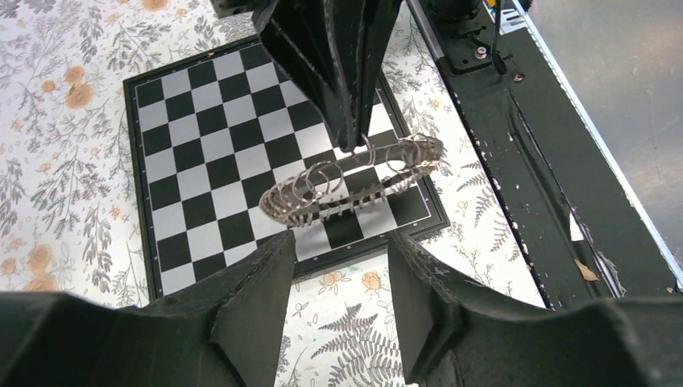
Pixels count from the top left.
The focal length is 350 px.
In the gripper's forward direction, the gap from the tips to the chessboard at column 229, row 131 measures 239 mm.
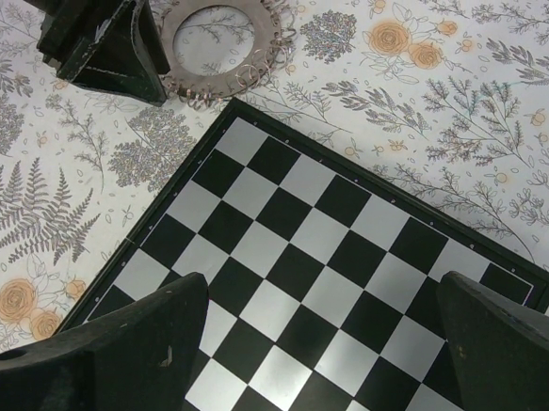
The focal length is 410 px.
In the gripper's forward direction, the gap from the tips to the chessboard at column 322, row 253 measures 114 mm.
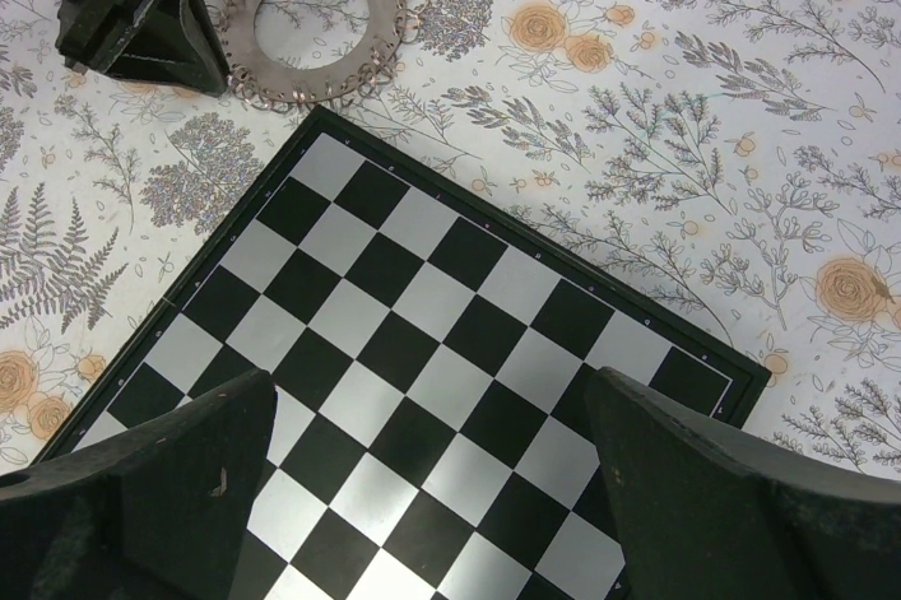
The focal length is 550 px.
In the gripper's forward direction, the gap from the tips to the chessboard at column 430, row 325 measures 115 mm.
